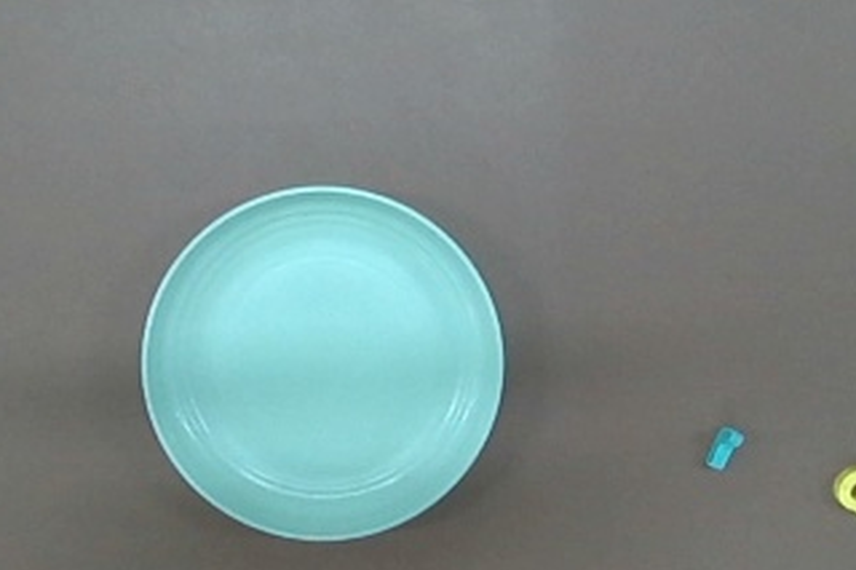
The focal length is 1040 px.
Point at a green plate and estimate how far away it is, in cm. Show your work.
Pixel: (325, 351)
Edges: (143, 363), (501, 363)
Span in the image = 501 - 143 = 358 px
Physical span ≈ 19.7 cm
Depth = focal length * physical span / span in the image = 1040 * 19.7 / 358 = 57.2 cm
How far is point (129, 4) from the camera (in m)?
0.564
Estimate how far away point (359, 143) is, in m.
0.578
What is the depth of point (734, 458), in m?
0.608
